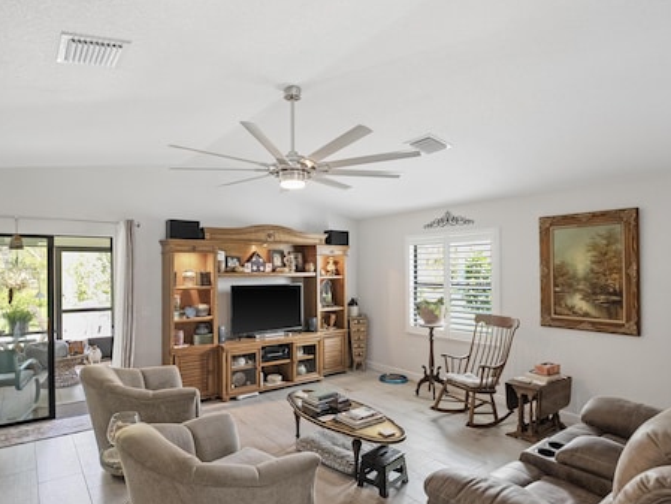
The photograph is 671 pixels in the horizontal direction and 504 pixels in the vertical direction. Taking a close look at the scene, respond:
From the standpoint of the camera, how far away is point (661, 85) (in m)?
2.94

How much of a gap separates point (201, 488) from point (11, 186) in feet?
13.9

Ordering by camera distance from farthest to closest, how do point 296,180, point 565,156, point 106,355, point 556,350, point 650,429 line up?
1. point 106,355
2. point 556,350
3. point 565,156
4. point 296,180
5. point 650,429

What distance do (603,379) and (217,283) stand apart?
14.9ft

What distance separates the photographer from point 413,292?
21.1ft

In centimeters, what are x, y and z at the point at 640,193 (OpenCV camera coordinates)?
(287, -54, 432)

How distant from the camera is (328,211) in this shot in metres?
6.94

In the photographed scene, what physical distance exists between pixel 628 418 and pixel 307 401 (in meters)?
2.31

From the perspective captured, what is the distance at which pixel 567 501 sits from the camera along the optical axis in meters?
2.23

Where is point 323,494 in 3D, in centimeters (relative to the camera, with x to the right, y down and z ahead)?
(-10, 181, 305)

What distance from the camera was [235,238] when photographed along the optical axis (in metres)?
5.60

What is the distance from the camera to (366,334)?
23.1 ft

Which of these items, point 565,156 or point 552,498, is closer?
point 552,498

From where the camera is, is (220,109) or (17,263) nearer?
(220,109)

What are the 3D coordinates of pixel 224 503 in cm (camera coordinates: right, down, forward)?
(-48, 108, 171)

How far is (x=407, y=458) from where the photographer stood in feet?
12.2

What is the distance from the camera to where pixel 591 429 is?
3.06 metres

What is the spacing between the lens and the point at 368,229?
7.15 metres

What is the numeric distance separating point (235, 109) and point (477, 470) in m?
3.50

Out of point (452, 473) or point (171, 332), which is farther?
point (171, 332)

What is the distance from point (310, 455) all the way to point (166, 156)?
12.5ft

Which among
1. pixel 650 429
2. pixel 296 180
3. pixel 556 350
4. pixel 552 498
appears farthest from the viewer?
pixel 556 350

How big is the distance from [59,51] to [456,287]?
511 centimetres
